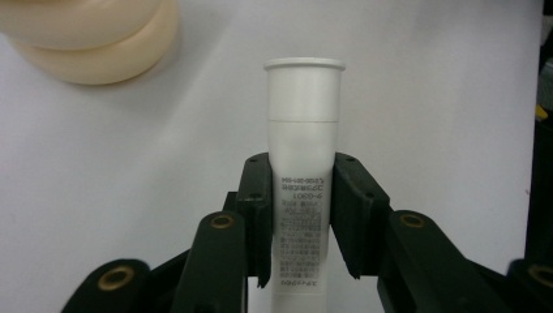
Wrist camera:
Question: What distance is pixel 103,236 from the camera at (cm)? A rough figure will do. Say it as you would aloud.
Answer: Seventeen centimetres.

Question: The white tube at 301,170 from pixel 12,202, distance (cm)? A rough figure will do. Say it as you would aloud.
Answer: Nineteen centimetres.

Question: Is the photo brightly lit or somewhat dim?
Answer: The photo is somewhat dim, with soft, greyish light.

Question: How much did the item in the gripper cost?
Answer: The photo doesn't show its price.

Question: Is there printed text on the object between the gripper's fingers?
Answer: Yes, there is small dark printing on it.

